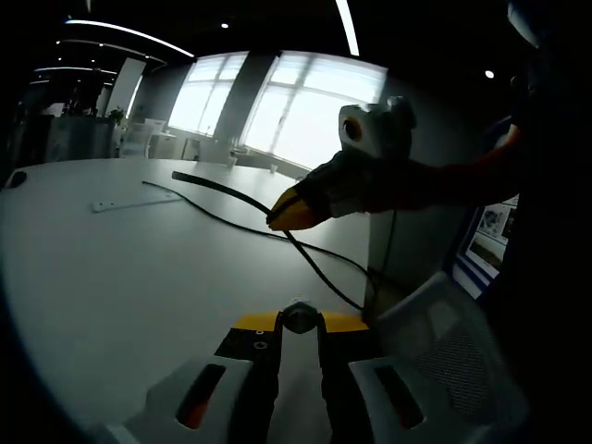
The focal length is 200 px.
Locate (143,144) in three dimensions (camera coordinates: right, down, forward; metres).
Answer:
(-2.355, -1.201, 2.089)

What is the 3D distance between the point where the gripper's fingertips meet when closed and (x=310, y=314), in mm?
4

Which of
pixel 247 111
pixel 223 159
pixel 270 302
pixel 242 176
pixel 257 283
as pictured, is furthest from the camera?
pixel 247 111

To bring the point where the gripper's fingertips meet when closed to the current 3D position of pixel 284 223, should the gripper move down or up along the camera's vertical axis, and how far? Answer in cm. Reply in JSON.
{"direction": "up", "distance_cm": 5.9}

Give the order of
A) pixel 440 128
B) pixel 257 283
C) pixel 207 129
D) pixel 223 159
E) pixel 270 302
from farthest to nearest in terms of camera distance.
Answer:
1. pixel 207 129
2. pixel 440 128
3. pixel 223 159
4. pixel 257 283
5. pixel 270 302

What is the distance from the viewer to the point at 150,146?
2516mm

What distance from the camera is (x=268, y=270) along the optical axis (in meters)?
0.378

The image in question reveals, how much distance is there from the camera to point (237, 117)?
297.0cm

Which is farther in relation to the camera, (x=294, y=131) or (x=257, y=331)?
(x=294, y=131)

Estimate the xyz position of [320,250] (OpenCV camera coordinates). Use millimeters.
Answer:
(61, 76, 559)

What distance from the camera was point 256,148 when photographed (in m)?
2.909

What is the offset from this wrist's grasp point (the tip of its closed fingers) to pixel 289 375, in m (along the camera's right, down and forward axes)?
(-0.015, 0.120, 0.065)

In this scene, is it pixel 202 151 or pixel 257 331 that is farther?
pixel 202 151

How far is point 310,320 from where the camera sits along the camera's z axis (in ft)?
0.376

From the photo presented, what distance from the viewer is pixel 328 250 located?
0.594 m

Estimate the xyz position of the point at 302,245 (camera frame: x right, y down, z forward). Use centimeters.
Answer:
(1.1, 6.1, 54.9)

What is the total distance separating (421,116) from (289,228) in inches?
100.17

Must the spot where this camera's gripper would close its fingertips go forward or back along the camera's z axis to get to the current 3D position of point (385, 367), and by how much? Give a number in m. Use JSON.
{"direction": "back", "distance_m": 0.063}

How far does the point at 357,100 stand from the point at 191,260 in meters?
2.702

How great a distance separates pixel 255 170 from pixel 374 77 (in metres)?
2.089

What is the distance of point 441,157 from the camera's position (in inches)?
69.16

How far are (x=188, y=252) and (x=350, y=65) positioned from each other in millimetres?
3056

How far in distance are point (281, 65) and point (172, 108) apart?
3.166 m

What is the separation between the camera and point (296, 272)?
1.341 feet

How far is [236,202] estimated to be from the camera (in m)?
0.693

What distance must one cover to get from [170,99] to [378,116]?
5881 millimetres

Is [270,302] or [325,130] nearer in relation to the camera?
[270,302]
